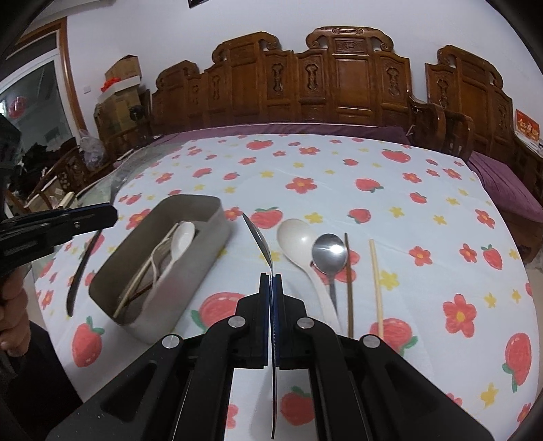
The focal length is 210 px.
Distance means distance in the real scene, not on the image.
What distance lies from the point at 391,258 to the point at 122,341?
1.159ft

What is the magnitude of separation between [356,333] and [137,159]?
39.89 inches

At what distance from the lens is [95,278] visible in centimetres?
19.5

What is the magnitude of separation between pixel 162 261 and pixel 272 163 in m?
0.318

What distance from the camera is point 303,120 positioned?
3.839 feet

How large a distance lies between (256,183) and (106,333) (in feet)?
1.209

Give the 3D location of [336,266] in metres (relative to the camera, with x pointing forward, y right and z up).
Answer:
(0.227, 0.074, -0.052)

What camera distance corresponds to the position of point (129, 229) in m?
0.360

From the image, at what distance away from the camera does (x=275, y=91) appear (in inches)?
45.46

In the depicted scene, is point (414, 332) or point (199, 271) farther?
point (199, 271)

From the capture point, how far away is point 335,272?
0.746ft

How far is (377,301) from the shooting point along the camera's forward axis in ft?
0.622

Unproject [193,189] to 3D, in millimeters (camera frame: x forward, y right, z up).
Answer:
(434, -169, 69)

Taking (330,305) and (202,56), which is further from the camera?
(202,56)

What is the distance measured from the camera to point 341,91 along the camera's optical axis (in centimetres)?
100.5

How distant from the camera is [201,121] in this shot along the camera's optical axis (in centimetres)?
146.1

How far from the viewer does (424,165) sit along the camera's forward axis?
403 mm

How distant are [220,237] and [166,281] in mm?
105

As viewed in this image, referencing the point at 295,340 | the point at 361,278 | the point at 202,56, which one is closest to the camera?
the point at 295,340

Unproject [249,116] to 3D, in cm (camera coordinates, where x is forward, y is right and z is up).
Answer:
(129.6, -14.6, 70.5)

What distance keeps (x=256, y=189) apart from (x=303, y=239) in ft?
0.559

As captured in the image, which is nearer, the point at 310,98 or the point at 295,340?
the point at 295,340

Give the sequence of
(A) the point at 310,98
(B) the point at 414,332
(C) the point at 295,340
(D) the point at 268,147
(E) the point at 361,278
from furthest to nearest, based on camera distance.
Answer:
(A) the point at 310,98 → (D) the point at 268,147 → (E) the point at 361,278 → (B) the point at 414,332 → (C) the point at 295,340
